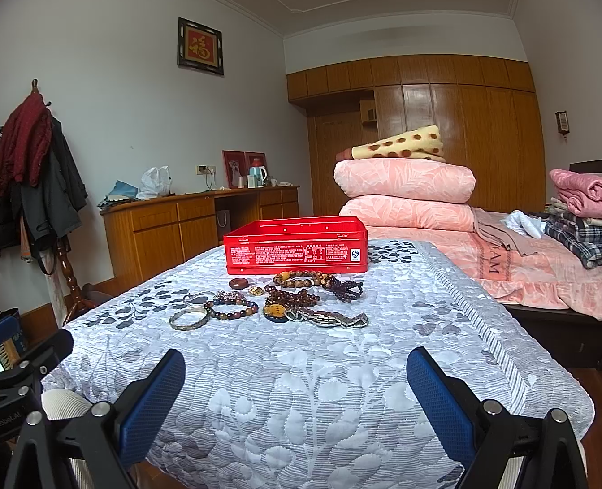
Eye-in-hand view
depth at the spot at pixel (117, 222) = 5 feet
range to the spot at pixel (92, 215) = 5 feet
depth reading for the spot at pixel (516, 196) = 9 feet
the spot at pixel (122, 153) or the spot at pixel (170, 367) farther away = The spot at pixel (122, 153)
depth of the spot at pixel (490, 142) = 9 feet
